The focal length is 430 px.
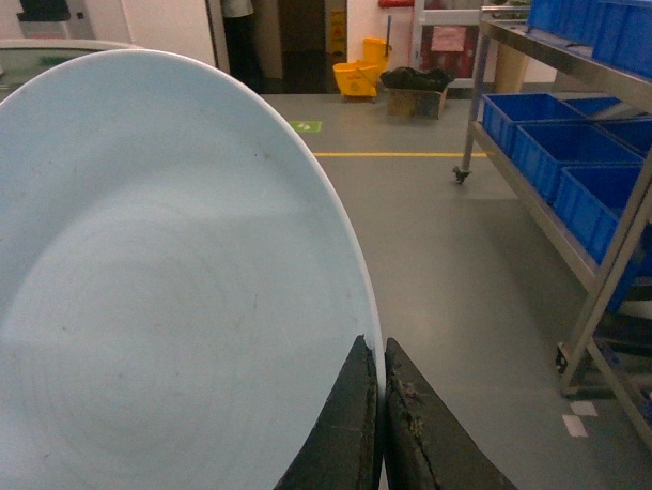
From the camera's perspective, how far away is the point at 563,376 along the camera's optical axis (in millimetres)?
1307

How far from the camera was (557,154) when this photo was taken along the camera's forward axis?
1.892 m

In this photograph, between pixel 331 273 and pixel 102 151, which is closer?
pixel 331 273

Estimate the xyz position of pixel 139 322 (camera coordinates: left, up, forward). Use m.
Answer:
(0.058, -0.024, 0.134)

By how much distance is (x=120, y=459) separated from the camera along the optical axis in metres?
0.131

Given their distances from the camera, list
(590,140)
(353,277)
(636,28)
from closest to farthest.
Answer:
1. (353,277)
2. (636,28)
3. (590,140)

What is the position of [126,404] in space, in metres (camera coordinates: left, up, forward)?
(0.062, -0.050, 0.133)

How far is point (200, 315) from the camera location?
0.418 ft

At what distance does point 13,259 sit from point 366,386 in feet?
0.468

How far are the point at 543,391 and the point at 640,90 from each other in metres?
0.899

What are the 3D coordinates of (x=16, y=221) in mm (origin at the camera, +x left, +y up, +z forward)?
(109, 8, 153)

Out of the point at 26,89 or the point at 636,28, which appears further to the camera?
the point at 636,28

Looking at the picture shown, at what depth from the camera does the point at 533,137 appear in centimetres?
187.0

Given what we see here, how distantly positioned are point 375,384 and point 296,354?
34 millimetres

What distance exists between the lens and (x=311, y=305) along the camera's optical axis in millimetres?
106

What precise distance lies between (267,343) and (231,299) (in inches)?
0.71

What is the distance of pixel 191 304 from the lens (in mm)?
129

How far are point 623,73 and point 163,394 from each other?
1355 mm

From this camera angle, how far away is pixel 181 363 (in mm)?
128

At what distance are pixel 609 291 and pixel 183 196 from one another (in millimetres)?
1234

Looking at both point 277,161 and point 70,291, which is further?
point 70,291

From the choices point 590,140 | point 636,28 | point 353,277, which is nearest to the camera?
point 353,277

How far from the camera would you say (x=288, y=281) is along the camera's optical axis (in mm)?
115
